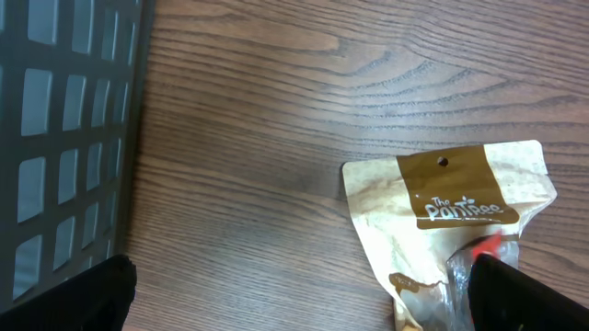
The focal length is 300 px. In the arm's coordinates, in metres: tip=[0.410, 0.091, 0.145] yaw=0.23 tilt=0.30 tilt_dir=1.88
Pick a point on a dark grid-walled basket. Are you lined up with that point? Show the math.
Dark grid-walled basket: at (75, 59)
Where the gripper would land: (298, 178)
Error right in the image ≈ -0.105 m
Error up in the image ≈ 0.076 m
Image right, in the arm's axes = (cos(yaw), sin(yaw)) = (cos(0.23), sin(0.23)) = (0.974, 0.228)
Image up, in the arm's axes = (-sin(yaw), cos(yaw)) = (-0.228, 0.974)
Move = error right × image right + error up × image up = -0.105 × (0.974, 0.228) + 0.076 × (-0.228, 0.974) = (-0.120, 0.050) m
New position = tip + move = (0.410, 0.091) + (-0.120, 0.050) = (0.290, 0.141) m
Length of the move = √((-0.120)² + 0.050²) = 0.130 m
Lined up (within 0.02 m)? 0.130 ≥ 0.02, so no
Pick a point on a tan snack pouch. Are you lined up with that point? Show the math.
Tan snack pouch: at (434, 199)
Where the gripper would land: (298, 178)
Error right in the image ≈ 0.103 m
Error up in the image ≈ -0.010 m
Image right, in the arm's axes = (cos(yaw), sin(yaw)) = (cos(0.23), sin(0.23)) = (0.974, 0.228)
Image up, in the arm's axes = (-sin(yaw), cos(yaw)) = (-0.228, 0.974)
Move = error right × image right + error up × image up = 0.103 × (0.974, 0.228) + (-0.010) × (-0.228, 0.974) = (0.103, 0.014) m
New position = tip + move = (0.410, 0.091) + (0.103, 0.014) = (0.513, 0.105) m
Length of the move = √(0.103² + 0.014²) = 0.104 m
Lined up (within 0.02 m)? 0.104 ≥ 0.02, so no
